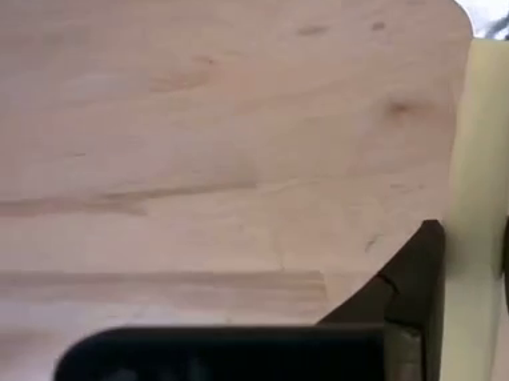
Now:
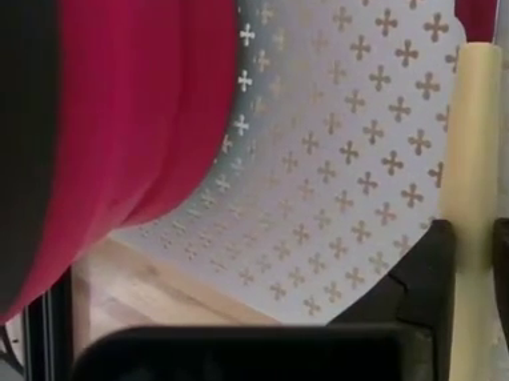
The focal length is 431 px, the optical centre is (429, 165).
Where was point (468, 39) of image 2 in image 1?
moved
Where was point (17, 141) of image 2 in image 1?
moved
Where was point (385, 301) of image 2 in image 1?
on the gripper
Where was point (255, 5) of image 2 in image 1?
out of view
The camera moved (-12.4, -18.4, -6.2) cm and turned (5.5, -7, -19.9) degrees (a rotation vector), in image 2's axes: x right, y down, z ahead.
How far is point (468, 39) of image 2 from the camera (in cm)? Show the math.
In image 1: it moved, so can't triangulate
Depth by eye: about 10.5 cm
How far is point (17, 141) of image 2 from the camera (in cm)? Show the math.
In image 1: it moved, so can't triangulate
Depth by eye: about 7.1 cm
